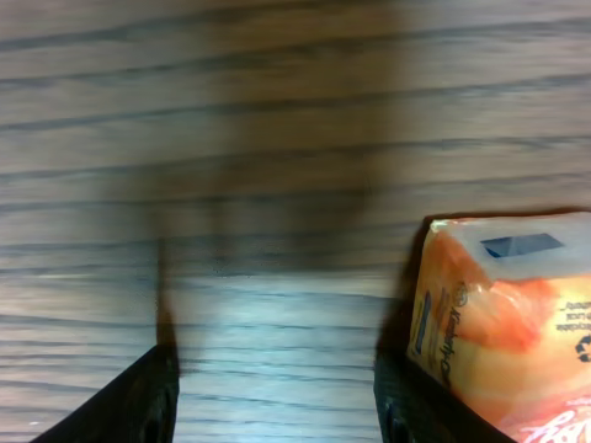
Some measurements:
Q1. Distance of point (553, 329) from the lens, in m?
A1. 0.068 meters

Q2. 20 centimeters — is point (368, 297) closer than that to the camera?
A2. yes

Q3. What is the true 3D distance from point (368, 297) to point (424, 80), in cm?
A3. 4.6 centimeters

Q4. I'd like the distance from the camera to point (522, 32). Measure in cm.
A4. 6.5 centimeters

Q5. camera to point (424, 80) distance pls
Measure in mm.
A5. 68 millimeters

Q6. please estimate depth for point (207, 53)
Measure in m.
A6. 0.065 meters

